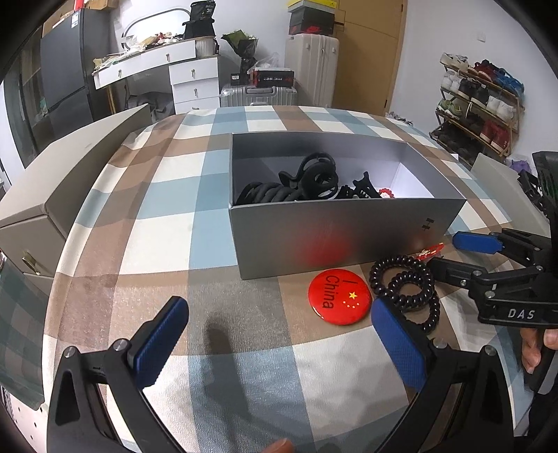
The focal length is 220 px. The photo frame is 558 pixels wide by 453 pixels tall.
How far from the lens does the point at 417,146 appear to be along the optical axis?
365mm

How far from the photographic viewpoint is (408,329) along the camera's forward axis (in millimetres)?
73

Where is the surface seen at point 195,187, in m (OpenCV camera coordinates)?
(-0.089, -0.054, 0.212)

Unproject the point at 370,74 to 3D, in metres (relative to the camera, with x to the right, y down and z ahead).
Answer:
(0.922, -1.650, 1.547)

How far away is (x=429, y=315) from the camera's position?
123 millimetres

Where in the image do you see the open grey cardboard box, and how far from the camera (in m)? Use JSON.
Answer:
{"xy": [335, 240], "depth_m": 0.129}

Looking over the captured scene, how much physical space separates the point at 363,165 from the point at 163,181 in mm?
225

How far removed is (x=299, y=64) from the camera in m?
1.114

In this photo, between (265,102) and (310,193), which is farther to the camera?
(265,102)

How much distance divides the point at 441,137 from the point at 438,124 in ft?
1.027

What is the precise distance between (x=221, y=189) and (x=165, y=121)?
0.298 metres

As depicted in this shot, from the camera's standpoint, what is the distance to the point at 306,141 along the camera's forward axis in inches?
6.81

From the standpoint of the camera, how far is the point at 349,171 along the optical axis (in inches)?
8.17

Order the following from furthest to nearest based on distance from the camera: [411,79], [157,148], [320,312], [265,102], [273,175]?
[411,79] → [265,102] → [157,148] → [273,175] → [320,312]

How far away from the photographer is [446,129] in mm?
1126

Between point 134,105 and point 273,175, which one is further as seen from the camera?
point 134,105

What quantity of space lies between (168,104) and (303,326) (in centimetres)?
187.9

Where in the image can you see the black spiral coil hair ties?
[405, 289]

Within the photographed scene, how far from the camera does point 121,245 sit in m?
0.155
